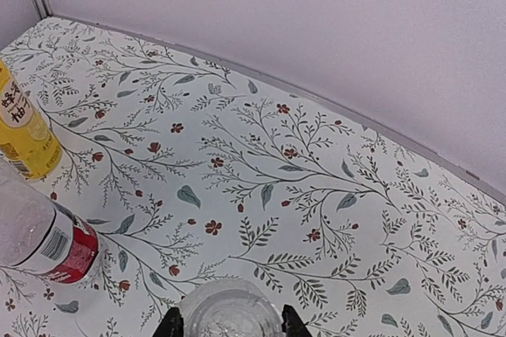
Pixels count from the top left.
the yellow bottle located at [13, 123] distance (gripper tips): 29.3 centimeters
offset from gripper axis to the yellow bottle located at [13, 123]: left by 22.4 centimeters and up by 2.1 centimeters
